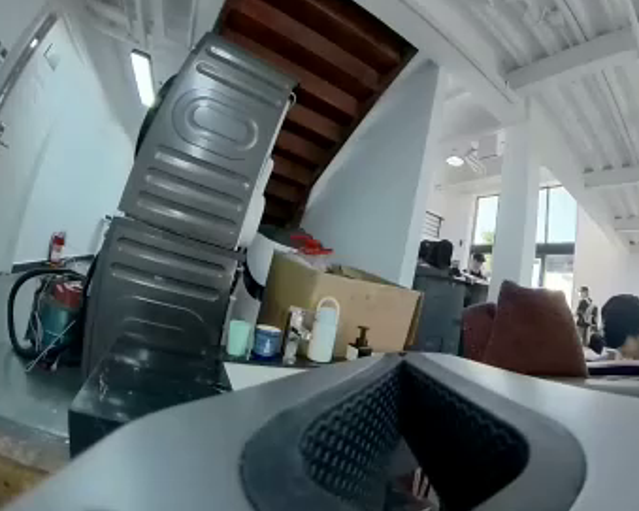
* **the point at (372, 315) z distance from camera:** 4 feet
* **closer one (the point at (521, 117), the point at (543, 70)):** the point at (543, 70)
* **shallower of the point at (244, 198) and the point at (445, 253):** the point at (244, 198)
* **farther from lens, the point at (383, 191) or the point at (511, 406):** the point at (383, 191)
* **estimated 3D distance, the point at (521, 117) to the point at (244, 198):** 7 feet
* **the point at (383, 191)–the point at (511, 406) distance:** 6 feet
